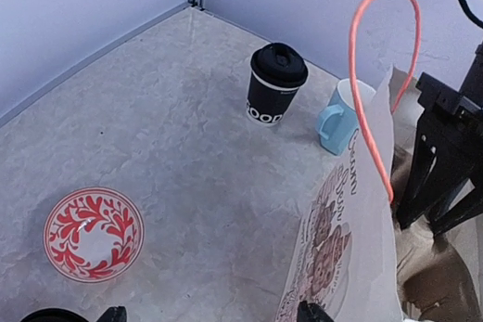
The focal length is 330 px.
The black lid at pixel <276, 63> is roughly 3 in across.
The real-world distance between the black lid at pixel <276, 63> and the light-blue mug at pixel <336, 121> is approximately 5 in.
